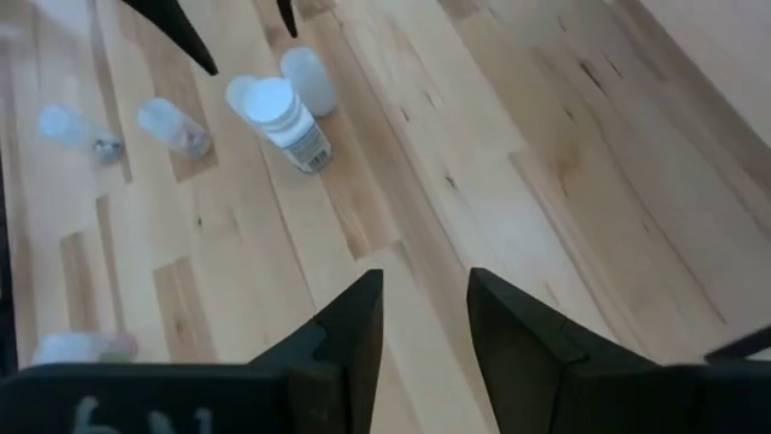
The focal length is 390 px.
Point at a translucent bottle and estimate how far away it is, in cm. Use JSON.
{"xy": [65, 127], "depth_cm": 34.8}
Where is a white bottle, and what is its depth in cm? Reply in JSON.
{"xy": [277, 112], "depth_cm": 28.3}
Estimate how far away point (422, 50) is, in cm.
37.7
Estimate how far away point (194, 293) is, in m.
0.342
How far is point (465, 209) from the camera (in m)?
0.324
